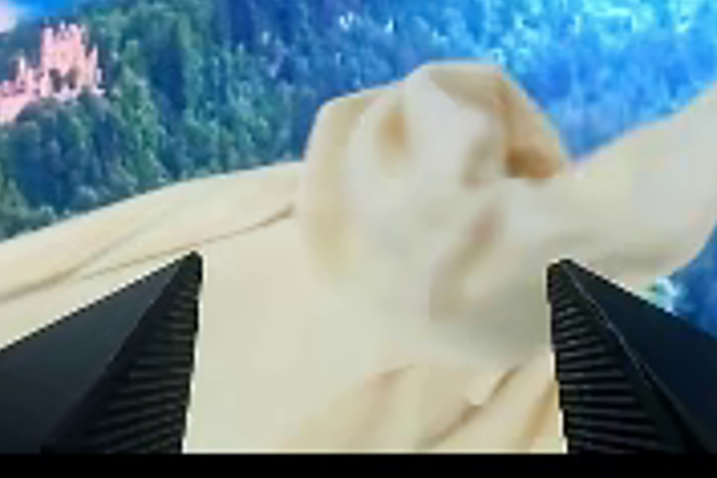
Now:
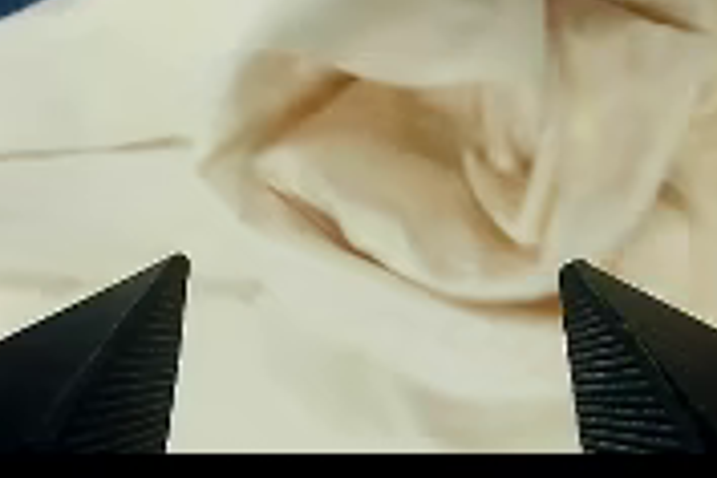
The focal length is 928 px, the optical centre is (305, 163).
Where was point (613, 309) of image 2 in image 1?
on the gripper
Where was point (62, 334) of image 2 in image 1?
on the gripper
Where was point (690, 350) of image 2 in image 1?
on the gripper
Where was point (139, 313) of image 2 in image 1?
on the gripper
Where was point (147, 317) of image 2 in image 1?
on the gripper
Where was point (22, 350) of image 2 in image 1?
on the gripper
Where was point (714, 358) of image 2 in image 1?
on the gripper
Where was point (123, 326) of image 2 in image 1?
on the gripper
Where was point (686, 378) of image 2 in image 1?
on the gripper
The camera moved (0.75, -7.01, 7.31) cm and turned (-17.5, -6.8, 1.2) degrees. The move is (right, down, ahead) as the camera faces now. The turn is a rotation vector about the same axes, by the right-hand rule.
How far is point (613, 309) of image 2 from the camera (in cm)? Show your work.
Match in image 1: it moves with the camera, so can't triangulate
Depth ≈ 14.7 cm
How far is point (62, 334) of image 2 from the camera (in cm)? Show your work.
Match in image 1: it moves with the camera, so can't triangulate
Depth ≈ 13.7 cm
